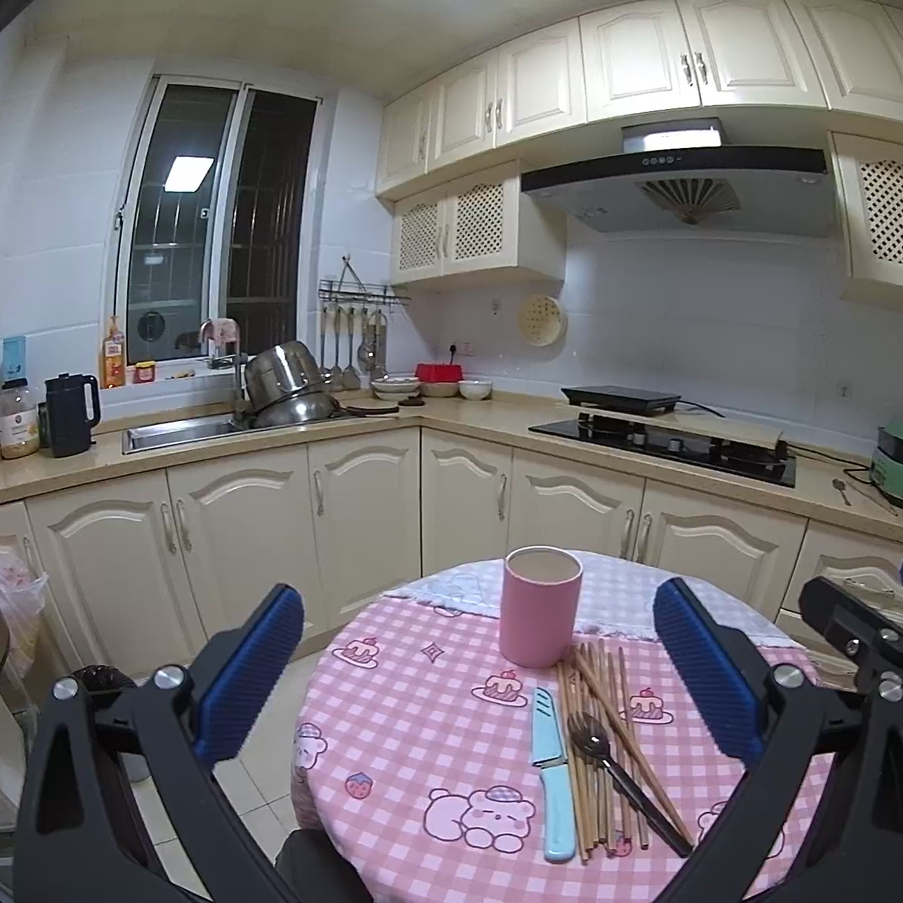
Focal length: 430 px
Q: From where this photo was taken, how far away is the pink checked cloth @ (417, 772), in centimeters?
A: About 27.7 cm.
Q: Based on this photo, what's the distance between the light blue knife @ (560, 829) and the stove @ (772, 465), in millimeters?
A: About 1058 mm.
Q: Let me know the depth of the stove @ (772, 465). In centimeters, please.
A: About 94.5 cm.
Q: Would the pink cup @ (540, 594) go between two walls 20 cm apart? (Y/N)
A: Y.
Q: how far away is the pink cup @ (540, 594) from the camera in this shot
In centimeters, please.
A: About 39.1 cm.
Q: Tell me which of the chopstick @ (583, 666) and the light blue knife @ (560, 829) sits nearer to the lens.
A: The light blue knife.
